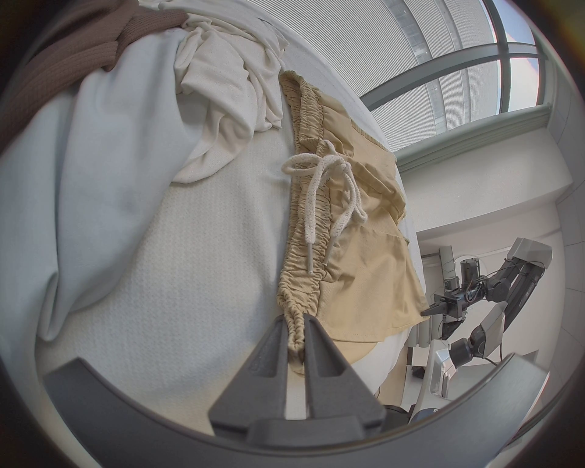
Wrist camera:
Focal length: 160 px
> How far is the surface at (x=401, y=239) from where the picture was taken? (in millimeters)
216 millimeters
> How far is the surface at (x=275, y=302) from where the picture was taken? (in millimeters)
96 millimeters
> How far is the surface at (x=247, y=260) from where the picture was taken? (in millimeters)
92 millimeters
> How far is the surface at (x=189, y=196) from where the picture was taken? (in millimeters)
77 millimeters
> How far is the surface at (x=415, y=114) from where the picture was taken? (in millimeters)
984 millimeters
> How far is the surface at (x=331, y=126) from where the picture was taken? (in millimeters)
157 millimeters
